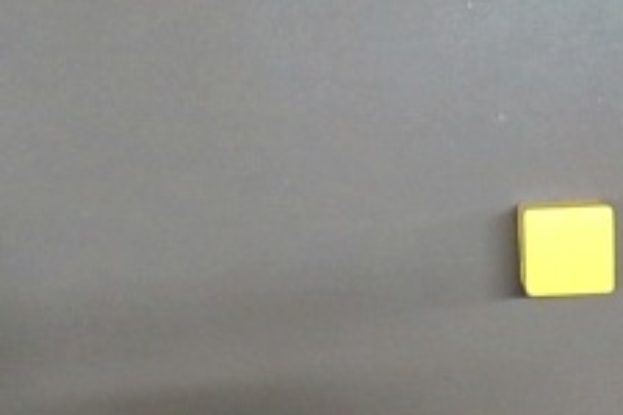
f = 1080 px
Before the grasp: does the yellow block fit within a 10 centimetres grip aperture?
yes
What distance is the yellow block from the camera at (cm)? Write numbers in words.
sixty-one centimetres
